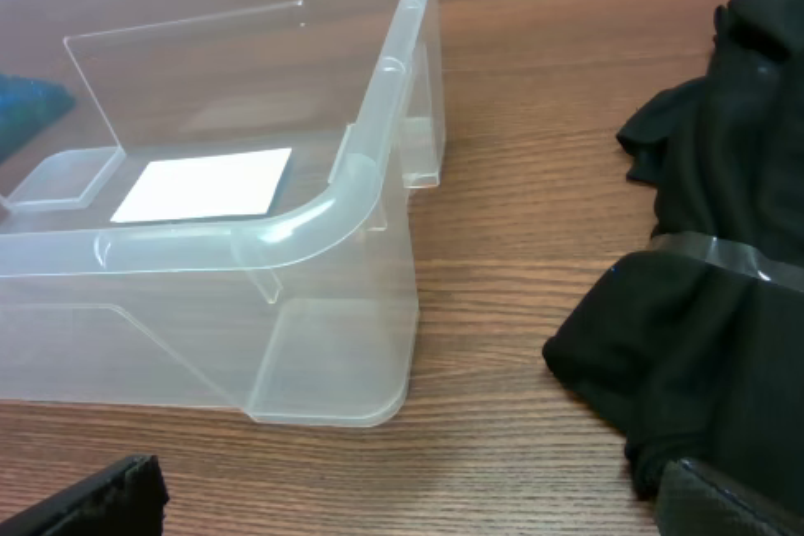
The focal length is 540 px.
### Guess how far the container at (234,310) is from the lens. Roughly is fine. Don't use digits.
Eighteen centimetres

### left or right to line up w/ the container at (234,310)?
Left

